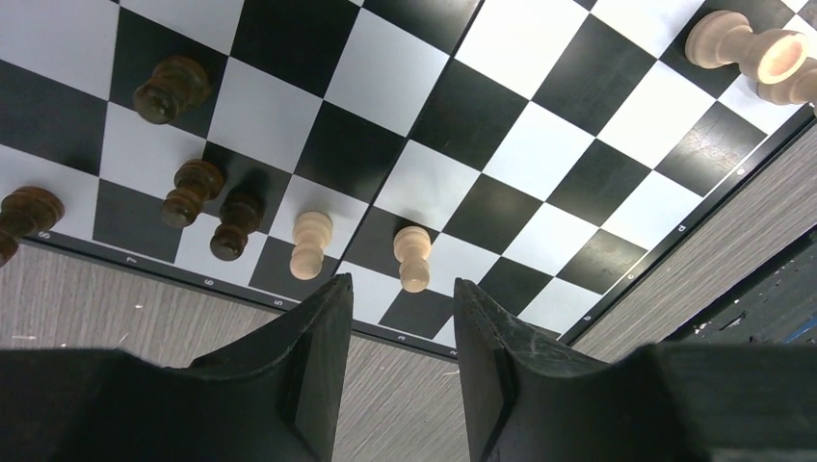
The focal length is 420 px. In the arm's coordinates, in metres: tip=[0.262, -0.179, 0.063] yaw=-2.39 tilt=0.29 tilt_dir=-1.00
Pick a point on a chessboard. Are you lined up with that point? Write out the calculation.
Chessboard: at (434, 107)
Where the gripper would land: (397, 246)
Error right in the image ≈ 0.013 m
Error up in the image ≈ 0.054 m
Image right, in the arm's axes = (cos(yaw), sin(yaw)) = (cos(-2.39), sin(-2.39)) = (-0.731, -0.683)
Image up, in the arm's axes = (-sin(yaw), cos(yaw)) = (0.683, -0.731)
Move = error right × image right + error up × image up = 0.013 × (-0.731, -0.683) + 0.054 × (0.683, -0.731) = (0.027, -0.048) m
New position = tip + move = (0.262, -0.179) + (0.027, -0.048) = (0.289, -0.227) m
Length of the move = √(0.027² + (-0.048)²) = 0.055 m
Lined up (within 0.02 m)? 0.055 ≥ 0.02, so no
